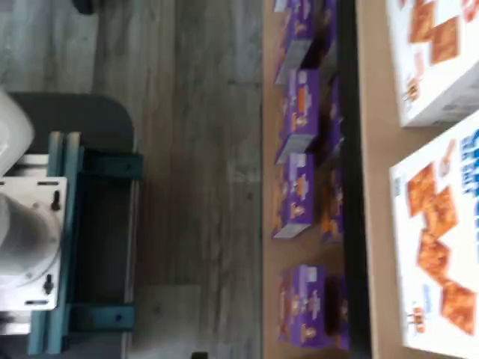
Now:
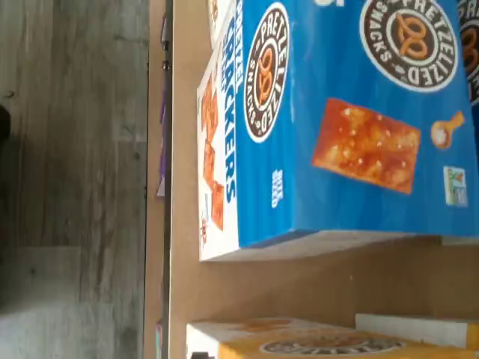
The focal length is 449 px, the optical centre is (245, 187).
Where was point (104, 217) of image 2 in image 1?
[221, 256]
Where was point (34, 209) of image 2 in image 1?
[158, 249]
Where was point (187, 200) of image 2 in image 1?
[387, 283]
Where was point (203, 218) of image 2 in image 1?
[416, 306]
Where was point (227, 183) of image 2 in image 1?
out of view
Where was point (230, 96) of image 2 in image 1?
out of view
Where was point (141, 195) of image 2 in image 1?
[255, 235]
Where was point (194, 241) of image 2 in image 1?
[398, 326]
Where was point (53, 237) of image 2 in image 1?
[175, 276]
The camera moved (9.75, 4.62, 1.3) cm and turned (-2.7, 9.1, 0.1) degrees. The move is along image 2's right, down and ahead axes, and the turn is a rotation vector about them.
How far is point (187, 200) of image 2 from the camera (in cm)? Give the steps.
Match in image 1: (387, 283)
Lens distortion: small
Corrected for the turn = (387, 283) rotated by (2.7, -9.1, -0.1) degrees = (311, 258)
Disparity in x = 311 - 187 = 124 px
Pixels from centre = 311 - 245 = 66 px
Depth = (focal length × move right - pixels from centre × move ahead) / disparity = (449 × 9.75 - 66 × 1.3) / 124 = (4377.75 - 85.8) / 124 = 4291.95 / 124 = 34.6 cm
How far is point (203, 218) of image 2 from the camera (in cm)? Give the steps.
Match in image 1: (416, 306)
Lens distortion: small
Corrected for the turn = (416, 306) rotated by (2.7, -9.1, -0.1) degrees = (337, 279)
Disparity in x = 337 - 203 = 134 px
Pixels from centre = 337 - 245 = 92 px
Depth = (focal length × move right - pixels from centre × move ahead) / disparity = (449 × 9.75 - 92 × 1.3) / 134 = (4377.75 - 119.6) / 134 = 4258.15 / 134 = 31.8 cm
